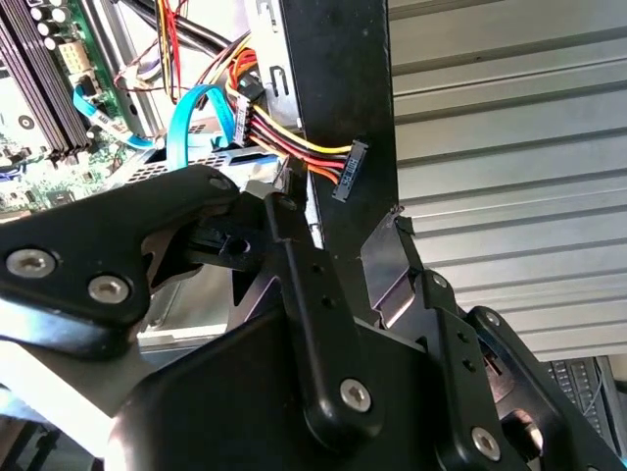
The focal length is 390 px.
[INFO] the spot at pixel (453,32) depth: 29.2 cm
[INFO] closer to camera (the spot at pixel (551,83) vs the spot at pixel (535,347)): the spot at pixel (551,83)
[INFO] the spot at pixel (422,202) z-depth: 36.9 cm
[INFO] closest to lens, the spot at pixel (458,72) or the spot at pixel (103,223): the spot at pixel (103,223)
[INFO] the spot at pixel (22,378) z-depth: 6.2 cm
